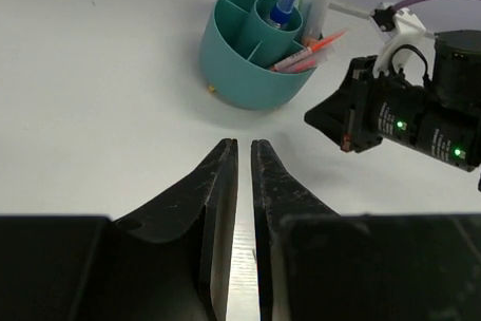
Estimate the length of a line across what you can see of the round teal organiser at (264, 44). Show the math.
Real span: about 12.1 cm
Edge pixels: (200, 61), (294, 38)
Span in the image = sqrt((294 - 200)^2 + (61 - 38)^2) = 97 px
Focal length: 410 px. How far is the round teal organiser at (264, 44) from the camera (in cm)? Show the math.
Depth = focal length * real span / span in the image = 410 * 12.1 / 97 = 51.1 cm
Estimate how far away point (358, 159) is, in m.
0.563
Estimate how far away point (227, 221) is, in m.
0.118
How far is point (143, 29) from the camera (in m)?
0.554
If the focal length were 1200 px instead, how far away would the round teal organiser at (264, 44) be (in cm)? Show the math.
Depth = focal length * real span / span in the image = 1200 * 12.1 / 97 = 149.7 cm
